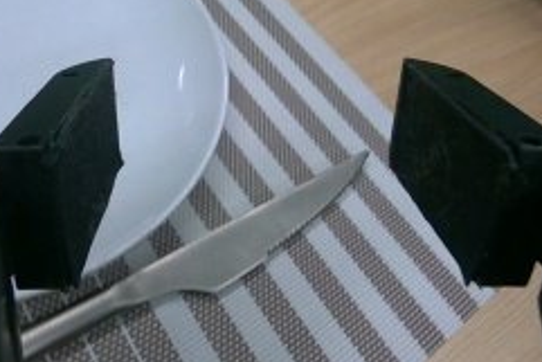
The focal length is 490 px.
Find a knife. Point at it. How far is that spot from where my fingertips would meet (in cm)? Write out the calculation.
Where the fingertips would meet: at (248, 91), depth: about 10.8 cm
Knife: at (214, 259), depth: about 18.7 cm
Forward = object depth - fingertip depth = 18.7 - 10.8 = 7.9 cm
Right of the fingertips: about -1.0 cm
Down from the fingertips: about 6.1 cm
Straight-line distance = sqrt(forward^2 + right^2 + down^2) = sqrt(7.9^2 + (-1.0)^2 + 6.1^2) = 10.0 cm
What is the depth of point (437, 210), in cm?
9.3
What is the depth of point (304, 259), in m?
0.20
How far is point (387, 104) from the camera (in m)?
0.25
